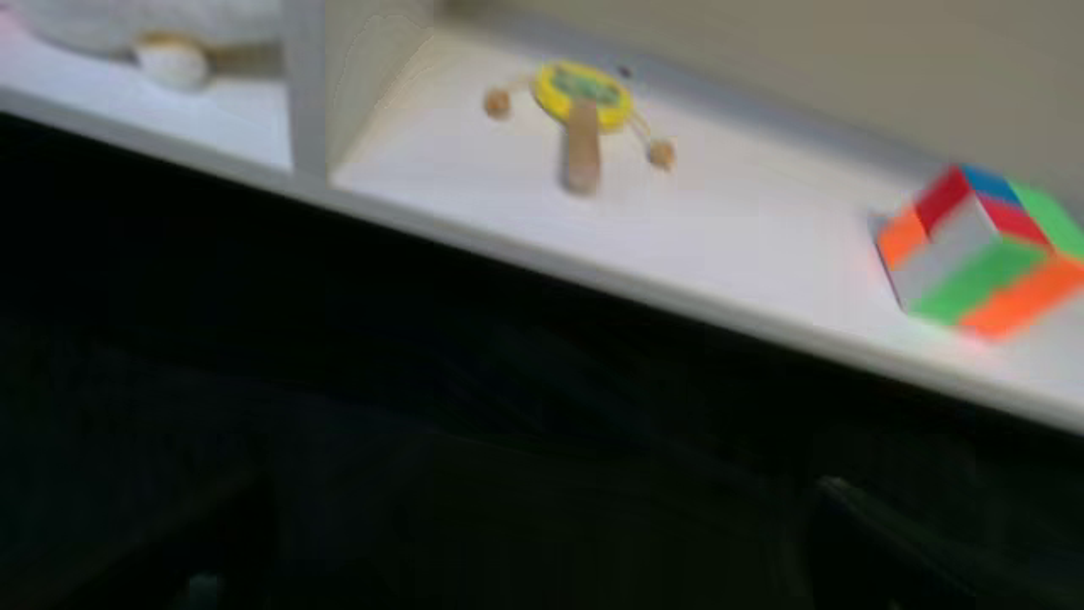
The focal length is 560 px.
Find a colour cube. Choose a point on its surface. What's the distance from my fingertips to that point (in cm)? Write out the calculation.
Where the fingertips would meet: at (540, 480), depth ≈ 9.9 cm
Colour cube: at (979, 249), depth ≈ 21.6 cm
Ahead = object depth − fingertip depth = 21.6 − 9.9 = 11.7 cm
Right of the fingertips ≈ 17.3 cm
Down from the fingertips ≈ -5.4 cm
Straight-line distance = √(ahead² + right² + down²) = √(11.7² + 17.3² + (-5.4)²) = 21.6 cm
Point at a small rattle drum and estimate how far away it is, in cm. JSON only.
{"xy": [583, 104], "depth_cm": 26.8}
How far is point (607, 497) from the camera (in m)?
0.25
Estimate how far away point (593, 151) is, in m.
0.25
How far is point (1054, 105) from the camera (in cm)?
33.3
